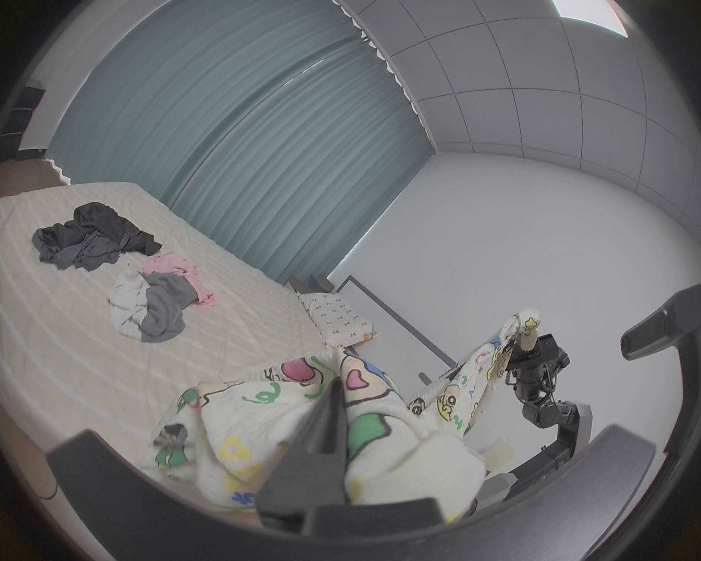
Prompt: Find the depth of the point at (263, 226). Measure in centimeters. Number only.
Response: 155.7

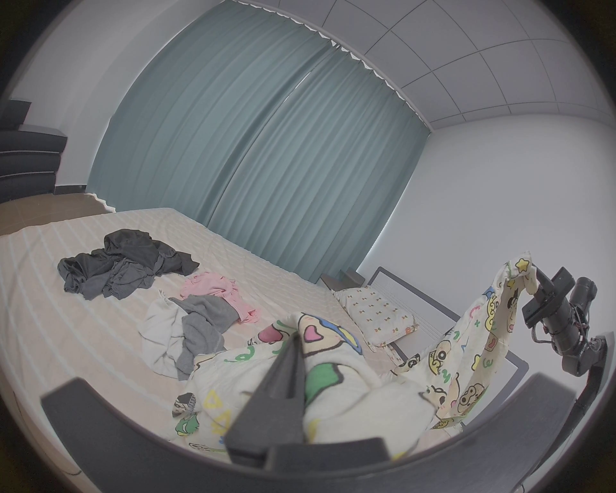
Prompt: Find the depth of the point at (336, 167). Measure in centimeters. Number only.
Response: 154.1

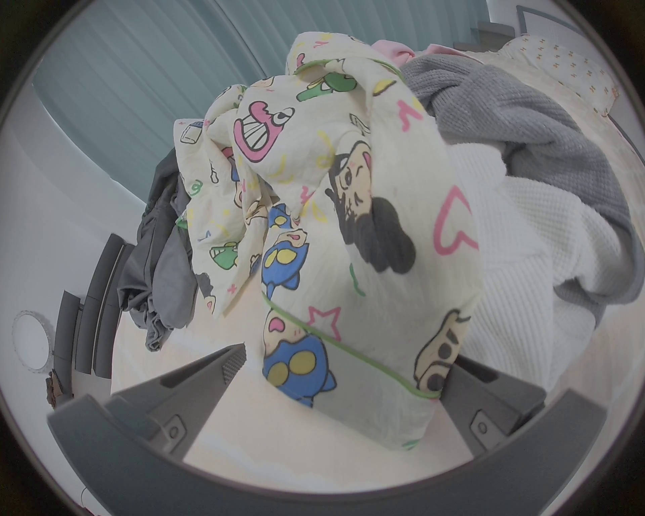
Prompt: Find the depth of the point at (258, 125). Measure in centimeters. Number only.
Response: 8.5

